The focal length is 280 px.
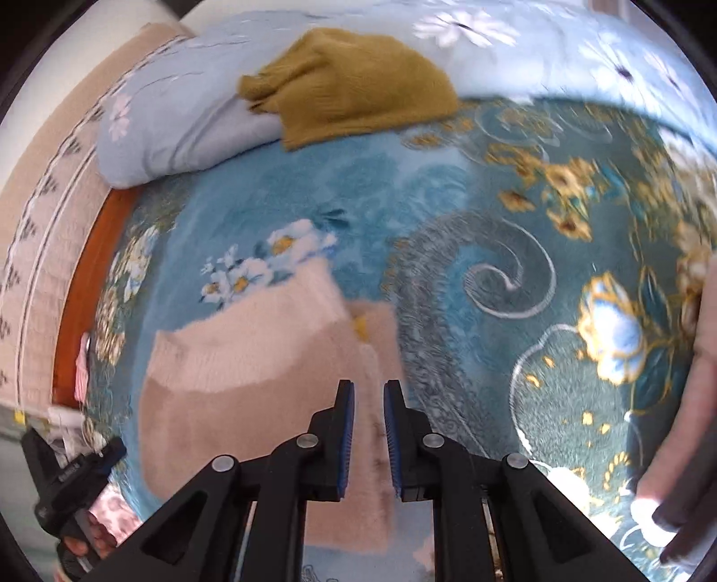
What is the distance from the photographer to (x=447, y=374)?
200 mm

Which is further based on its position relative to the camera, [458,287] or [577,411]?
[458,287]

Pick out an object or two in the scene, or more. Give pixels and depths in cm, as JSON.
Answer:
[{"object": "mustard knit garment", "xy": [354, 85], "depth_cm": 26.7}, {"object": "pale blue flowered pillow", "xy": [179, 126], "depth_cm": 41.6}]

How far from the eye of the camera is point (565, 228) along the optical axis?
0.622ft

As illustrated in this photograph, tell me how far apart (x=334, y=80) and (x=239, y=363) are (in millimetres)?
375

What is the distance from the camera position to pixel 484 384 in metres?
0.19

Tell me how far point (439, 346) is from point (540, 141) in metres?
0.26

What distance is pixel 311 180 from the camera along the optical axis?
328mm

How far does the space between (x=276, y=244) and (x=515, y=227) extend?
26.2cm

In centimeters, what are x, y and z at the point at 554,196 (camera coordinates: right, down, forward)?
(18.3, -11.4, 20.0)

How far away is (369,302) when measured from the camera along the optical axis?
23.8 cm

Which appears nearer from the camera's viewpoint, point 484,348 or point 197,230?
point 484,348

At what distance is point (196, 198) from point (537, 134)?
0.61m

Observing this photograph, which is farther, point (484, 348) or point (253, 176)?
point (253, 176)

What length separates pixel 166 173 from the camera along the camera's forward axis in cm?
51.9

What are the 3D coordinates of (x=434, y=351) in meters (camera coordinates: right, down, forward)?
(0.055, 0.029, 0.210)

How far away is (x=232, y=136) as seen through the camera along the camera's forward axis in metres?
0.41

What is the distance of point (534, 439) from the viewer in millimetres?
159
